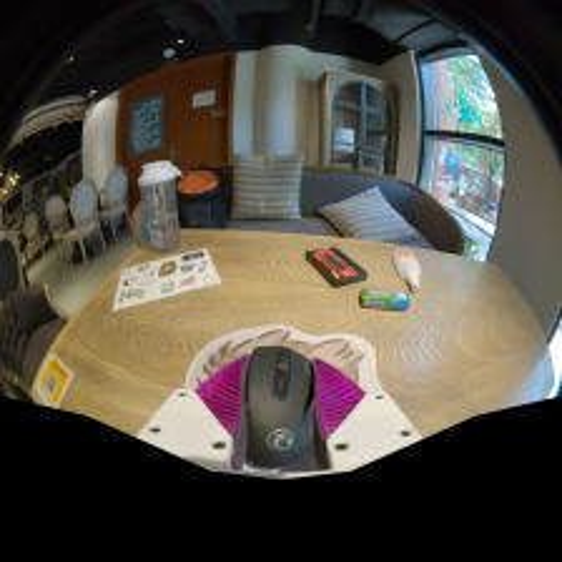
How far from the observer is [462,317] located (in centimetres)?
31.0

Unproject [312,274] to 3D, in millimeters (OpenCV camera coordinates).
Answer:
(59, -11, 417)

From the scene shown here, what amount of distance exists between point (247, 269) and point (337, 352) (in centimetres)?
24.3

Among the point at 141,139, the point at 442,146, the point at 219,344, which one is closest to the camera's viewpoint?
the point at 219,344

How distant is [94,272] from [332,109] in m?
3.130

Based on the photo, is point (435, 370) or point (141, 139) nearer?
point (435, 370)

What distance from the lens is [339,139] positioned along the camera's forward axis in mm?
1852

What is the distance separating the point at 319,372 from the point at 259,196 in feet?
4.153

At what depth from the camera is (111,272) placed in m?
1.813

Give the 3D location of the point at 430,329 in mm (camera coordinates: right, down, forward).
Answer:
(243, 81, 291)

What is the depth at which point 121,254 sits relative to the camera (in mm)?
2133

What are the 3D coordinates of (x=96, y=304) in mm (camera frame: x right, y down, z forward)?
(-368, 49, 315)

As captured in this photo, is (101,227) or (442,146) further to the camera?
(101,227)

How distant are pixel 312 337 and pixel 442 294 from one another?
0.313 m

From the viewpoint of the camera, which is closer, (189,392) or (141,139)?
(189,392)

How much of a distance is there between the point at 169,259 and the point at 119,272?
135mm

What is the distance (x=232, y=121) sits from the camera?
2.057 meters

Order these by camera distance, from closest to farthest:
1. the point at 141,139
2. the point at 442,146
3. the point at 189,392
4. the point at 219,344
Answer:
the point at 189,392
the point at 219,344
the point at 442,146
the point at 141,139

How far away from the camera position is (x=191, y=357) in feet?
0.826

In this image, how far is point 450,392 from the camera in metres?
0.191

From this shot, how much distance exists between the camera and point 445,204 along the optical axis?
4.726 feet

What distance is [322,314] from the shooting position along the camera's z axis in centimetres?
32.7

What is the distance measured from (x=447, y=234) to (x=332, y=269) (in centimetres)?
111.1
